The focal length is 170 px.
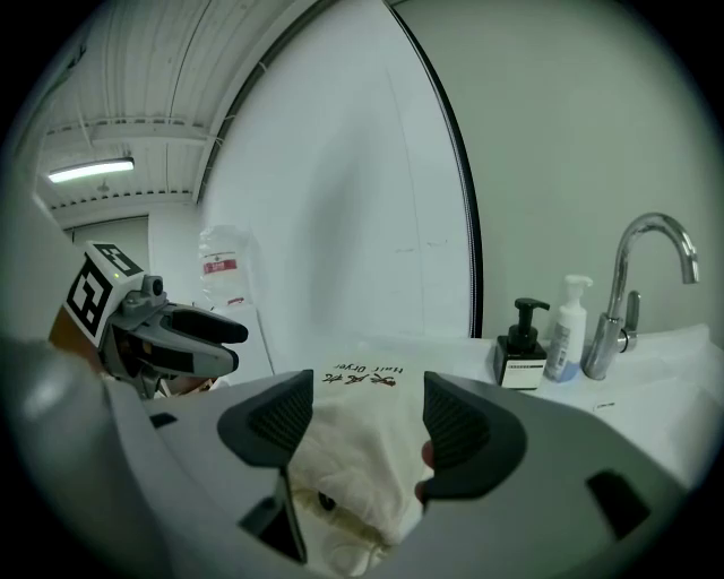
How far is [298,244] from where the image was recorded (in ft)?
1.952

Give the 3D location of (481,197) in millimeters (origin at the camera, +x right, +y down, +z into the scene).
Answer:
(297, -238, 361)

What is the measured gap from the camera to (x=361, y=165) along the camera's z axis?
38.5 centimetres

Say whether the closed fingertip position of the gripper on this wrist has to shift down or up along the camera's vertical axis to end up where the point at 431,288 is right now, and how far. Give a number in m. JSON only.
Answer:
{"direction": "up", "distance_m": 0.054}

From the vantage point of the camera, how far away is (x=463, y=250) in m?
0.298

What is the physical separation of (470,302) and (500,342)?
9.8cm

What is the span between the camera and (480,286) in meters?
0.406

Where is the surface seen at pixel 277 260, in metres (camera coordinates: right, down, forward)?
(-0.392, -0.127, 0.703)

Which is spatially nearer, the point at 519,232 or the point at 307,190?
the point at 519,232

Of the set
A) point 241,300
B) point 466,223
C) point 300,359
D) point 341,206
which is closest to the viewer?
point 466,223

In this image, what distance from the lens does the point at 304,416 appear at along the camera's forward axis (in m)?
0.078

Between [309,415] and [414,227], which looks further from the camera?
[414,227]

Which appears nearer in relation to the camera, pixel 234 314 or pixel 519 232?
pixel 519 232

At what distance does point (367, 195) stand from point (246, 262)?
3.079ft

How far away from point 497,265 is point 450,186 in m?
0.237

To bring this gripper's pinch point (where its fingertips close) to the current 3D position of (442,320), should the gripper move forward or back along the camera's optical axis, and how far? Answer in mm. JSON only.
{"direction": "forward", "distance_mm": 238}

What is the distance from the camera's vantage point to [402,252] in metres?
0.371

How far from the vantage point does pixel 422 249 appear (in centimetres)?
34.3

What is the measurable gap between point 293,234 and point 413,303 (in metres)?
0.505

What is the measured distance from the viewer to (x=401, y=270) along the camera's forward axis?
1.248 feet

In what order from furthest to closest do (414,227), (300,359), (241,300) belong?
(241,300)
(300,359)
(414,227)

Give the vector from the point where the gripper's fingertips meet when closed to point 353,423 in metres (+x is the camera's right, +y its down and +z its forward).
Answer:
(-0.005, 0.070, 0.026)

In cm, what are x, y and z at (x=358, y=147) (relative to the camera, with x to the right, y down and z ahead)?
(-2.2, -37.9, 38.0)

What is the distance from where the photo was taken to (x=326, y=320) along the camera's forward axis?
0.569 m

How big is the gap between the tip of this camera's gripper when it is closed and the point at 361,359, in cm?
18.2

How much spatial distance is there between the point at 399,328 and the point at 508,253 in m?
0.336

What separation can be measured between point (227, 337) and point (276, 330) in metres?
0.750
